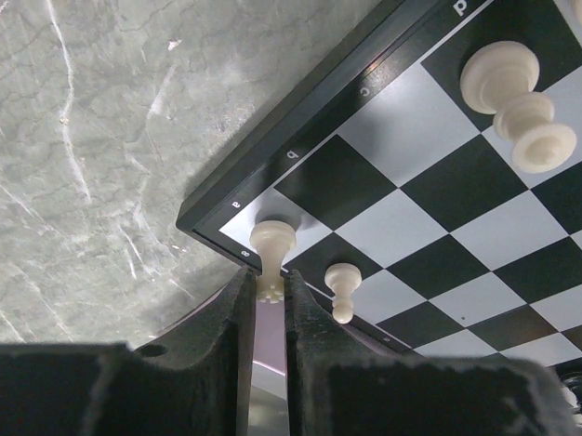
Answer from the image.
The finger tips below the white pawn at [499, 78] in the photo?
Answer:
Yes
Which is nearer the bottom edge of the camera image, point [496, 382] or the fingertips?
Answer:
Point [496, 382]
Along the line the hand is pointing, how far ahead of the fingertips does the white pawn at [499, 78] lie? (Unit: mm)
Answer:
14 mm
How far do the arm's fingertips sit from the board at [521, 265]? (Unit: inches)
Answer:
4.1 in
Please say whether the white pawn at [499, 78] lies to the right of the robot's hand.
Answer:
Yes
